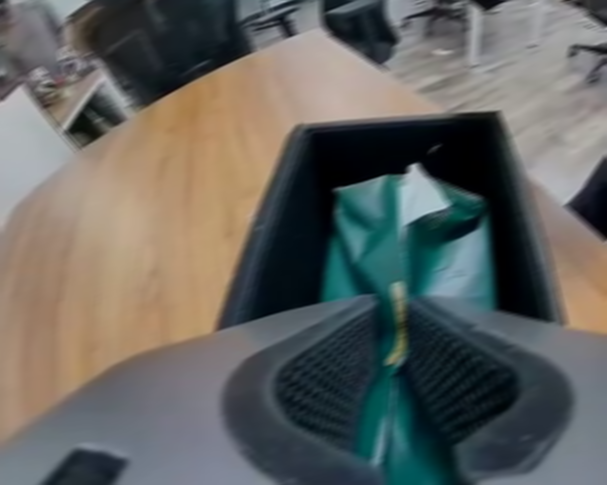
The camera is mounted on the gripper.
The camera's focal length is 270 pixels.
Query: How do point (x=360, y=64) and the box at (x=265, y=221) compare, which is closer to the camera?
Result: the box at (x=265, y=221)
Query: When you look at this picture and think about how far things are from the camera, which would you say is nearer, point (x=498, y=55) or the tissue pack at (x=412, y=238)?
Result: the tissue pack at (x=412, y=238)
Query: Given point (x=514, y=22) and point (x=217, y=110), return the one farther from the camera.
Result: point (x=514, y=22)
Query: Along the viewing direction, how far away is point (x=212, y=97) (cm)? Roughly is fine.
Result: 46cm
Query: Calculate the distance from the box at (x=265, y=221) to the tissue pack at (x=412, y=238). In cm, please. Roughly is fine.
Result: 7cm
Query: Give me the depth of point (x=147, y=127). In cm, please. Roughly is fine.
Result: 50cm
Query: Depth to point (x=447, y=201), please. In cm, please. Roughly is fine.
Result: 12cm
